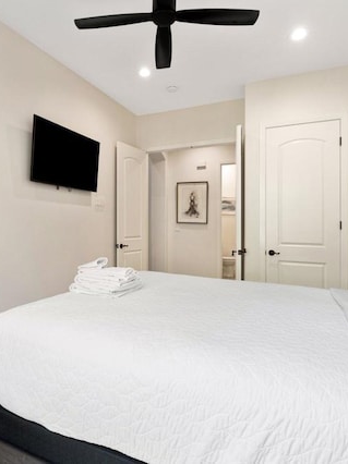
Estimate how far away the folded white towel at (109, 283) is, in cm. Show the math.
Edges: (72, 283), (139, 285)
Real size ≈ 40.3 cm
Size in pixels = √((139 − 72)² + (285 − 283)²) = 67 px
Focal length ≈ 310 px
Depth = focal length × real size / size in pixels = 310 × 40.3 / 67 = 186.5 cm
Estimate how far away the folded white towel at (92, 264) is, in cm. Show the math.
Edges: (78, 271), (108, 259)
Real size ≈ 20.4 cm
Size in pixels = √((108 − 78)² + (271 − 259)²) = 32 px
Depth = focal length × real size / size in pixels = 310 × 20.4 / 32 = 197.6 cm
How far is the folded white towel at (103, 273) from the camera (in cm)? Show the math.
Edges: (77, 271), (137, 274)
Real size ≈ 36.2 cm
Size in pixels = √((137 − 77)² + (274 − 271)²) = 60 px
Depth = focal length × real size / size in pixels = 310 × 36.2 / 60 = 187.0 cm
